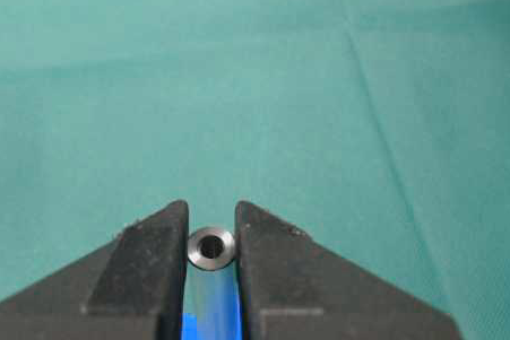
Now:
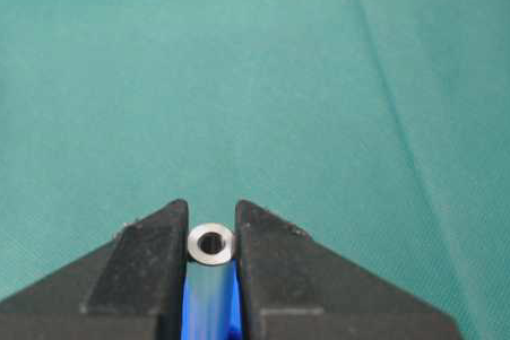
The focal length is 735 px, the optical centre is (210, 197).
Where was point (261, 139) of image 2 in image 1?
[274, 198]
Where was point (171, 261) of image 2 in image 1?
on the gripper
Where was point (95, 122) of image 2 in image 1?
[123, 184]
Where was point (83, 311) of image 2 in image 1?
on the gripper
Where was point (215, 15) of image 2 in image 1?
[230, 85]
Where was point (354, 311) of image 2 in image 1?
on the gripper
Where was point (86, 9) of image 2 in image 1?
[113, 82]
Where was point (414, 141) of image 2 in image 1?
[413, 198]
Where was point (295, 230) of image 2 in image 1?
on the gripper
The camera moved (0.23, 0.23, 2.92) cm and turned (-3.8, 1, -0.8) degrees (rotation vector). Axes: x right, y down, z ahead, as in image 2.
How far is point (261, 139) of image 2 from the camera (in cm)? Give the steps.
In image 1: (274, 198)
Lens distortion: small
With the camera's turn undone = (274, 198) rotated by (3.8, -1, 0.8) degrees = (262, 150)
Shift in y = 150 - 139 = 11 px
Pixels from centre = 150 - 197 = -47 px
Depth = (focal length · move down - pixels from centre · move ahead) / shift = (735 · 0.23 - (-47) · 2.92) / 11 = (169.05 - (-137.24)) / 11 = 306.29 / 11 = 27.8 cm
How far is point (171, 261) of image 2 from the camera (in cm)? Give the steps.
In image 1: it moves with the camera, so can't triangulate
Depth ≈ 11.8 cm
